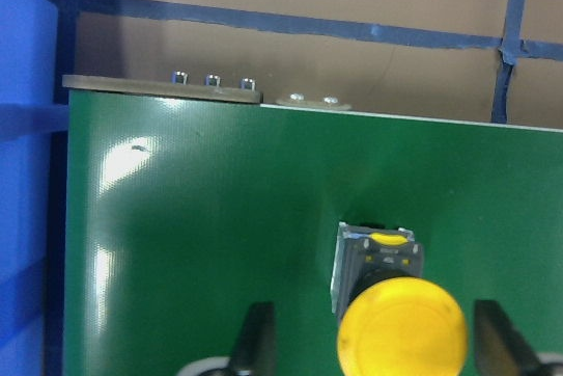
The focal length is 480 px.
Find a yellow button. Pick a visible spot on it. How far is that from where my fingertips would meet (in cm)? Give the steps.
Where the fingertips would meet: at (371, 326), depth: about 16.0 cm
Yellow button: at (401, 343), depth: about 15.1 cm
Ahead = object depth - fingertip depth = 15.1 - 16.0 = -0.9 cm
Right of the fingertips: about 0.9 cm
Down from the fingertips: about 0.2 cm
Straight-line distance = sqrt(ahead^2 + right^2 + down^2) = sqrt((-0.9)^2 + 0.9^2 + 0.2^2) = 1.3 cm
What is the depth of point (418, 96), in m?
0.274
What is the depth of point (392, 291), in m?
0.155
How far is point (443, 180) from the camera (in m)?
0.209
